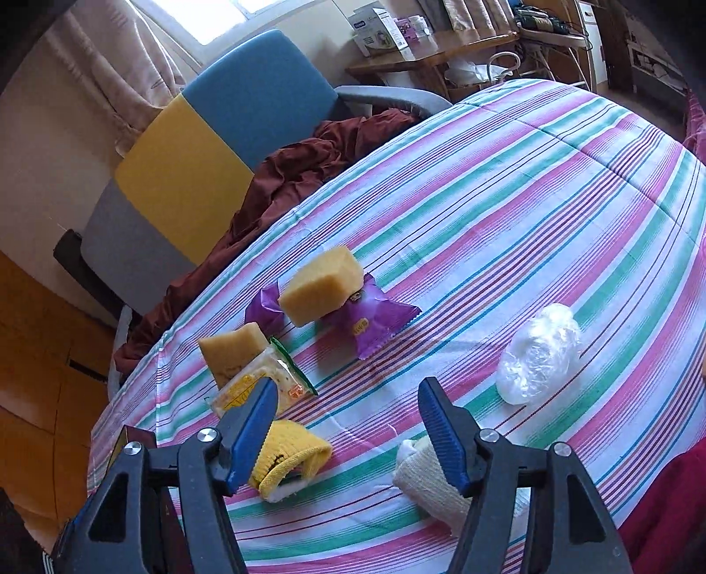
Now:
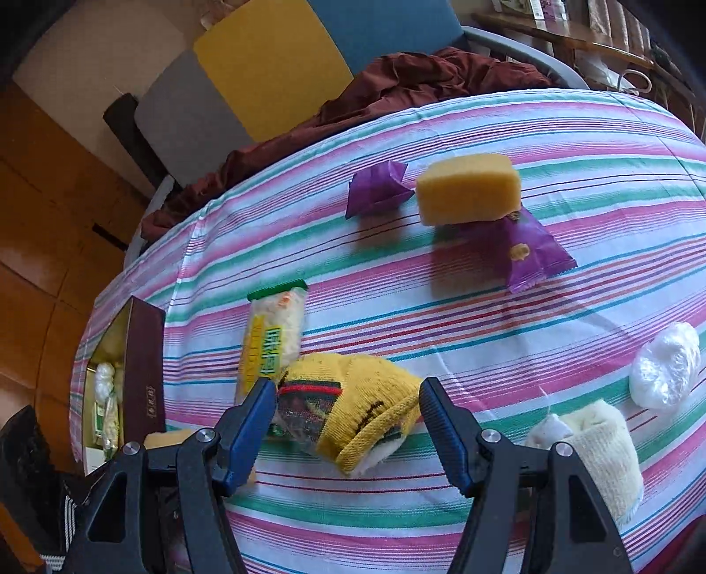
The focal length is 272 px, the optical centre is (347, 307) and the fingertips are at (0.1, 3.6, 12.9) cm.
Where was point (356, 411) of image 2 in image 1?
[268, 460]
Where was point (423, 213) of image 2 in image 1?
[293, 321]
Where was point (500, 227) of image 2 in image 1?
[346, 310]
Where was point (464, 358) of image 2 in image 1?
[350, 414]
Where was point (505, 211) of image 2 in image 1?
[343, 299]
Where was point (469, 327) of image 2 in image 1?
[349, 391]
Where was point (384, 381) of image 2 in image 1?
[286, 440]
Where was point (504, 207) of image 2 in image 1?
[341, 297]
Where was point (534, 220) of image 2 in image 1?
[376, 290]
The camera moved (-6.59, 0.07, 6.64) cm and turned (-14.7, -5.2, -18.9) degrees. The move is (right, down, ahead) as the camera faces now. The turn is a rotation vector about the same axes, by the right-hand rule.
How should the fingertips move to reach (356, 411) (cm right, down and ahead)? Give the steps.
Match in image 1: (268, 460)
Lens distortion: too large to triangulate
Depth: about 12.1 cm
Right of the camera: about 0.4 cm
Down from the camera: about 4.9 cm
From the fingertips = (right, down, depth) - fingertips = (0.4, 4.9, 12.1) - (0.1, 3.6, 12.9) = (0.3, 1.3, -0.8) cm
Would the fingertips close on that exact spot? yes
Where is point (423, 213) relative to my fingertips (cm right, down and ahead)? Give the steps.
Match in image 1: (293, 321)
Lens distortion: too large to triangulate
Depth: about 15.9 cm
Right of the camera: about 4.8 cm
Down from the camera: about -5.9 cm
From the fingertips = (right, down, depth) - fingertips = (4.8, -5.9, 15.9) - (0.1, 3.6, 12.9) = (4.7, -9.5, 3.0) cm
Would the fingertips close on that exact spot? no
